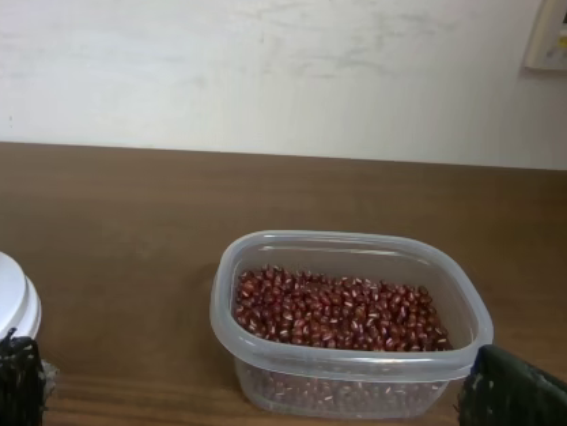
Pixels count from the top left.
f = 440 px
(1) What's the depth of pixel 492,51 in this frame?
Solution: 57.5 centimeters
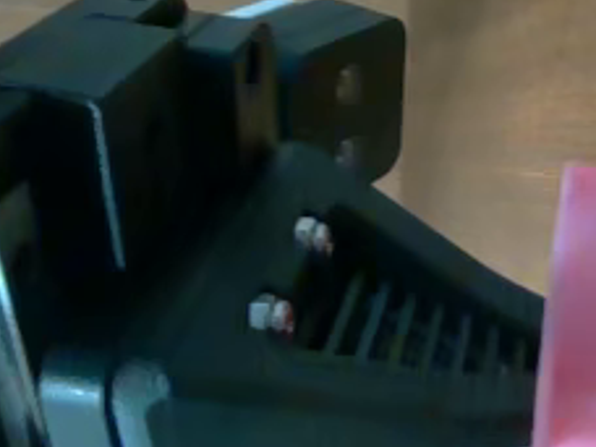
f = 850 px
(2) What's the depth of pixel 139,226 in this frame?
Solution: 12.9 centimeters
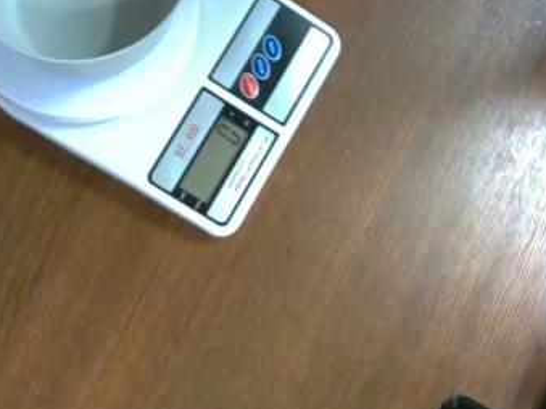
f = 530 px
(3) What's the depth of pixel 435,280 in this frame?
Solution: 34.5 centimeters
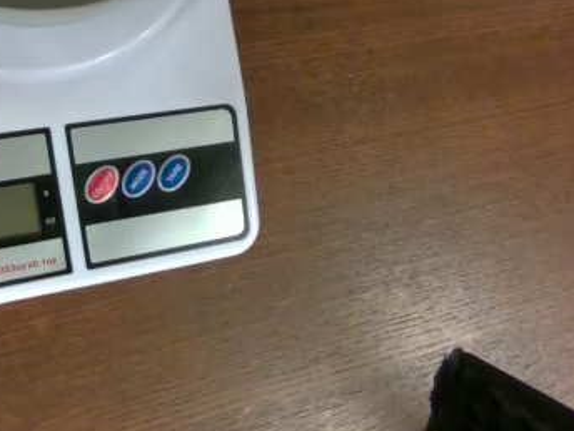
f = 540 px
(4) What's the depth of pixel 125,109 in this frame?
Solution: 20.0 centimeters
